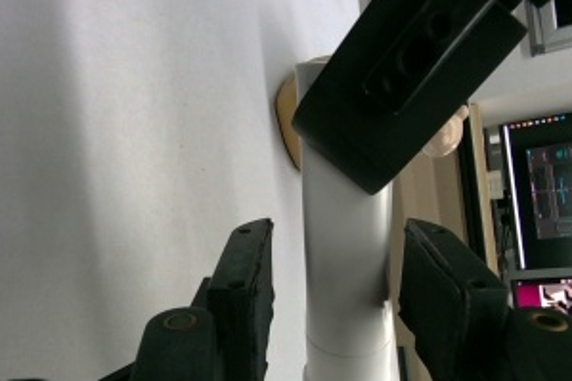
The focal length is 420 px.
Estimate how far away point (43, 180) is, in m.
0.114
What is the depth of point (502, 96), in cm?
160.7
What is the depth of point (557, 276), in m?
1.758
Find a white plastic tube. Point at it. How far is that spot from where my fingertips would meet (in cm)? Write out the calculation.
Where the fingertips would meet: pixel (336, 257), depth: about 11.2 cm
White plastic tube: pixel (347, 215), depth: about 8.2 cm
Ahead = object depth - fingertip depth = 8.2 - 11.2 = -3.0 cm
Right of the fingertips: about 0.0 cm
Down from the fingertips: about -1.0 cm
Straight-line distance = sqrt(ahead^2 + right^2 + down^2) = sqrt((-3.0)^2 + 0.0^2 + (-1.0)^2) = 3.2 cm
